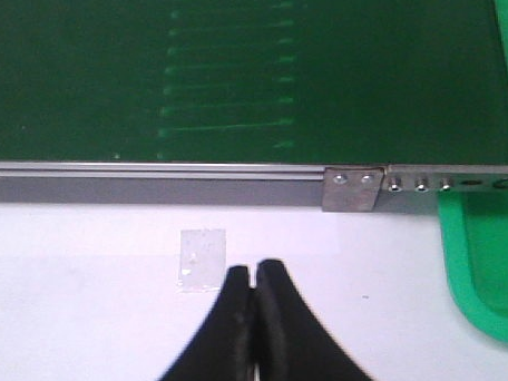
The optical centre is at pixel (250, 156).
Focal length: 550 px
1. Starting at the gripper's fingertips, how far do you go along each camera axis (x right, y down, z forward) to get to the metal bracket? Answer in inches as x, y, z.
2.3, -0.5, 8.4
